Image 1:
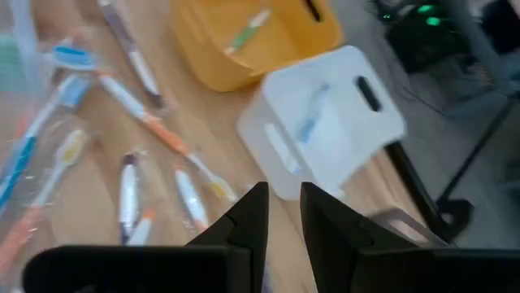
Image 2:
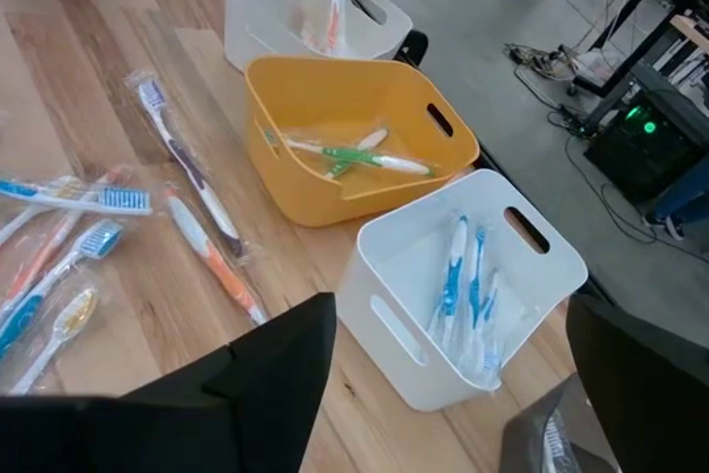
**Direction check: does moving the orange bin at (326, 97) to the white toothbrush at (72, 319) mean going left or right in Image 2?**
Left.

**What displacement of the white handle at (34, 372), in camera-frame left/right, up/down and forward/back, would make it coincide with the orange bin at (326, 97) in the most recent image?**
116 mm to the right, 213 mm up and 201 mm forward.

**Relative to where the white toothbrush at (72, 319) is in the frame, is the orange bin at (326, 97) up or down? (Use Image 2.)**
Up.

